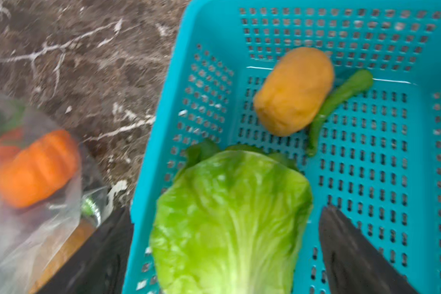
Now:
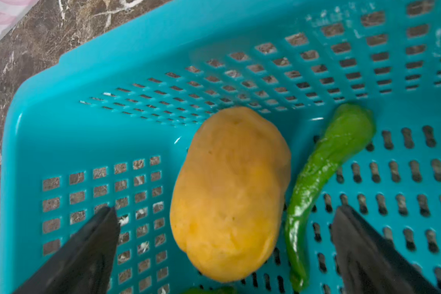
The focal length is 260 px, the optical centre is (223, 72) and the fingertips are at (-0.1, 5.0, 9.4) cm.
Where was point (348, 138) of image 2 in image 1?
[362, 82]
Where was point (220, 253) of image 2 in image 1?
[292, 107]
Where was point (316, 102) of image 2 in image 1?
[348, 64]
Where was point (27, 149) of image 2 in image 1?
[200, 20]
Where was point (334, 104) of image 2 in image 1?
[355, 68]
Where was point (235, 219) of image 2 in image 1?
[307, 90]
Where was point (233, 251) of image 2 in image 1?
[298, 108]
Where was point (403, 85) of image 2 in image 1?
[394, 63]
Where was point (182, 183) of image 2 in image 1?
[283, 68]
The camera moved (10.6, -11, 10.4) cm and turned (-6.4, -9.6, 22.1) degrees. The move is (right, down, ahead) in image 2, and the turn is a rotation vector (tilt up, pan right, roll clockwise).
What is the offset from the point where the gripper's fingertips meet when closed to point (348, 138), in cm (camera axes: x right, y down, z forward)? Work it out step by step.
Same point in image 1: (362, 82)
Lens distortion: small
Corrected for the turn = (362, 82) rotated by (6.4, 9.6, -22.1) degrees = (412, -16)
Shift in y = -16 - 138 = -154 px
Pixels from centre = -16 - 72 = -88 px
Depth = (focal length * move down - pixels from centre * move ahead) / shift = (260 * (-11) - (-88) * 10.4) / (-154) = (-2860 - (-915.2)) / (-154) = -1944.8 / (-154) = 12.6 cm
Right of the camera ~ 6.1 cm
Down from the camera ~ 3.0 cm
Offset = (right, down, depth) - fingertips = (6.1, 3.0, 12.6) - (-0.1, 5.0, 9.4) = (6.2, -2.0, 3.2) cm
Between the fingers? no
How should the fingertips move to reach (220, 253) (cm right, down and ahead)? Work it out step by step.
Same point in image 1: (292, 107)
Lens distortion: small
Corrected for the turn = (292, 107) rotated by (6.4, 9.6, -22.1) degrees = (343, 41)
Shift in y = 41 - 253 = -212 px
Pixels from centre = 41 - 72 = -31 px
Depth = (focal length * move down - pixels from centre * move ahead) / shift = (260 * (-11) - (-31) * 10.4) / (-212) = (-2860 - (-322.4)) / (-212) = -2537.6 / (-212) = 12.0 cm
Right of the camera ~ -0.1 cm
Down from the camera ~ 7.8 cm
Offset = (right, down, depth) - fingertips = (-0.1, 7.8, 12.0) - (-0.1, 5.0, 9.4) = (0.0, 2.8, 2.6) cm
Between the fingers? no
